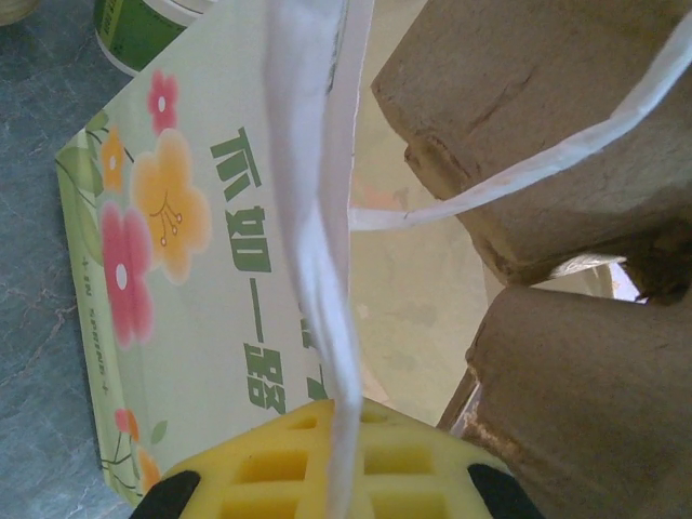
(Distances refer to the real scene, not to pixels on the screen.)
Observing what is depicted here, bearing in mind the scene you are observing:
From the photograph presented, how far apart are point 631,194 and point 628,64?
2.4cm

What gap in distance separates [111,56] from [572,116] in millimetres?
320

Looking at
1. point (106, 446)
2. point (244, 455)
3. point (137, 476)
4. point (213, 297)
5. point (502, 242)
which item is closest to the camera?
point (244, 455)

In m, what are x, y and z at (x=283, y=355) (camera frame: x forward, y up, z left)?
(0.115, -0.026, 0.015)

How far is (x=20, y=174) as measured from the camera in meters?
0.264

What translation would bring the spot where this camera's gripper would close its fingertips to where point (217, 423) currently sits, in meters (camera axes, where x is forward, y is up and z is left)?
(0.060, -0.024, 0.046)

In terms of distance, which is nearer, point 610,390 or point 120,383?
point 610,390

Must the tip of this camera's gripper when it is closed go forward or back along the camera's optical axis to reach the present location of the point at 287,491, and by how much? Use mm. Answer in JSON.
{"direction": "back", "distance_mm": 35}

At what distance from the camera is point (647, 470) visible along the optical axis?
0.227ft

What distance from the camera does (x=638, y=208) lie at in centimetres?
8.1

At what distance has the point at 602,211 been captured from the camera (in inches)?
3.31

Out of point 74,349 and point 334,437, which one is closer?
point 334,437

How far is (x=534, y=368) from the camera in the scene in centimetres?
8.7

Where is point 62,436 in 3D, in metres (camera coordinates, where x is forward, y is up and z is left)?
(0.263, -0.110, 0.174)

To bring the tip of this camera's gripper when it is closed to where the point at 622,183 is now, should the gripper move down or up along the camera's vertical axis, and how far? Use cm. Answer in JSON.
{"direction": "up", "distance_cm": 5.0}

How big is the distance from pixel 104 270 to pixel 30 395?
0.311 feet

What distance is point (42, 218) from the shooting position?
269mm

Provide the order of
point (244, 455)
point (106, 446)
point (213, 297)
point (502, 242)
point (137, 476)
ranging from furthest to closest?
point (106, 446)
point (137, 476)
point (213, 297)
point (502, 242)
point (244, 455)

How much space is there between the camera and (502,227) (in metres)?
0.093

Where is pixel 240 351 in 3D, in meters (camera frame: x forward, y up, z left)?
(0.137, -0.029, 0.032)

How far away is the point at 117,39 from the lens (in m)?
0.276

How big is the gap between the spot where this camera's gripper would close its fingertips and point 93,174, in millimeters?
210

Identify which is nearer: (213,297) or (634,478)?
(634,478)

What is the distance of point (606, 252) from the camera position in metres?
0.092

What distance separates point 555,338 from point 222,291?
0.102m

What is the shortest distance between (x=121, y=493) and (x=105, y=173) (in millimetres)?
189

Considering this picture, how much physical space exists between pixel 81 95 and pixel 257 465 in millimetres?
313
